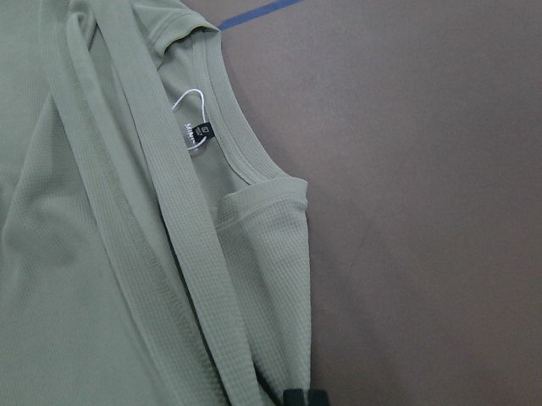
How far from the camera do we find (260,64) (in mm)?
316

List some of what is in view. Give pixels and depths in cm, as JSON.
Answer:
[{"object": "collar", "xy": [228, 143], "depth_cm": 29.0}]

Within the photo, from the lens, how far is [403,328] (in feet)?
0.758

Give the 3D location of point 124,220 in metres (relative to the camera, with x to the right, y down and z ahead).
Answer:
(-0.096, 0.012, 0.256)

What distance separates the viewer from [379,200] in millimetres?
263

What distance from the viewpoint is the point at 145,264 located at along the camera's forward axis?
0.765 feet

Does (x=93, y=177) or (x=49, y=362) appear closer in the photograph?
(x=49, y=362)

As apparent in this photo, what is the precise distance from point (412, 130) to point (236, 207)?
0.138 m

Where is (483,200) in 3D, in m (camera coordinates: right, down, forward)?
(0.138, -0.001, 0.254)

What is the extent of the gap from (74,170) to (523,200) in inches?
12.34

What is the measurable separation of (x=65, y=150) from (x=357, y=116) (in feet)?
0.733

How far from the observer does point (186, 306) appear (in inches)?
8.45

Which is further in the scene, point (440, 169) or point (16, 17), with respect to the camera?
point (16, 17)

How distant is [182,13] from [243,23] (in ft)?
0.176

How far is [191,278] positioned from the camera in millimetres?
208

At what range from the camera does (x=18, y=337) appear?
25.5 cm

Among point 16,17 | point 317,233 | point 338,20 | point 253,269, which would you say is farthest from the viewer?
point 16,17

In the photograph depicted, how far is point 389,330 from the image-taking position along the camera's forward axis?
23.2 cm
